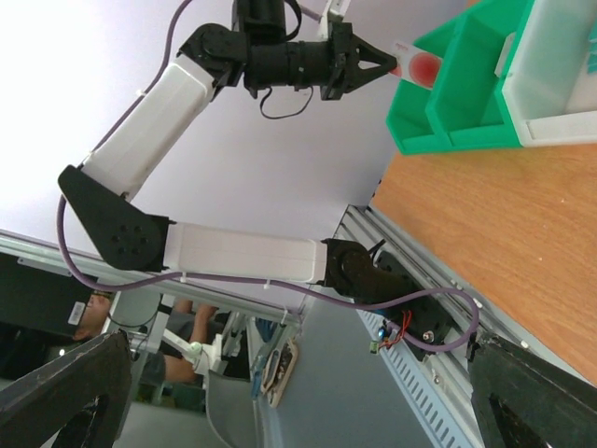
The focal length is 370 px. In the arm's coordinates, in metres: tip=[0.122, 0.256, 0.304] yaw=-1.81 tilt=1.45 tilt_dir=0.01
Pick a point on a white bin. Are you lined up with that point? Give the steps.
White bin: at (550, 92)
Where the gripper would land if lowered straight down: right of the picture
Gap right in the picture ~ 0.062 m, after correcting for the viewing angle (in raw pixels, the point is left of the landing spot)
Gap up in the picture ~ 0.321 m
Picture right, in the arm's axes = (cos(yaw), sin(yaw)) = (cos(-1.81), sin(-1.81)) = (-0.237, -0.972)
Picture up, in the arm's axes = (-sin(yaw), cos(yaw)) = (0.972, -0.237)
Move = gap right * picture right + gap up * picture up = 0.062 * (-0.237, -0.972) + 0.321 * (0.972, -0.237) = (0.297, -0.136) m
Goal = tip + move = (0.122, 0.256) + (0.297, -0.136) = (0.419, 0.120) m
Length of the move = sqrt(0.297**2 + (-0.136)**2) = 0.327 m
Lined up (within 0.02 m)? 0.327 >= 0.02, so no
